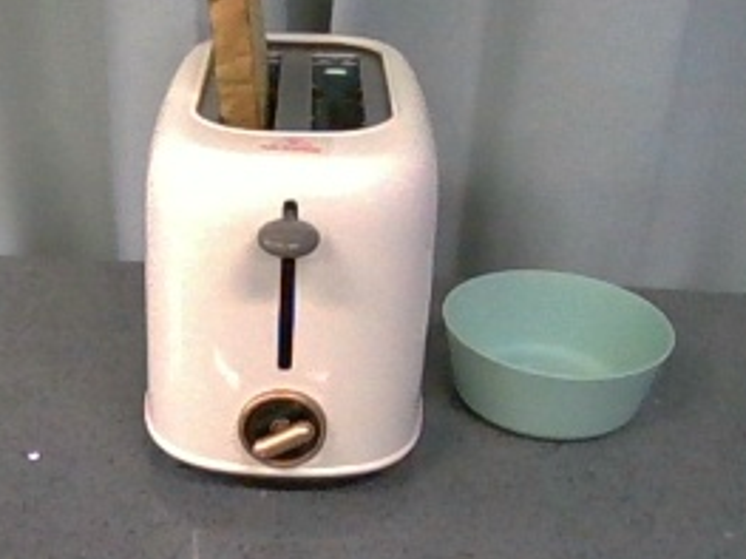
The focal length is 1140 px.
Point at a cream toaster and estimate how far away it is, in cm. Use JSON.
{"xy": [285, 231], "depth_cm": 44.1}
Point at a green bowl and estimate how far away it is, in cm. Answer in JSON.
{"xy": [563, 353], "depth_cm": 64.9}
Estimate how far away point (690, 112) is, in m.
0.681
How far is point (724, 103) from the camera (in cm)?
68.9
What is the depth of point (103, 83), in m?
0.715
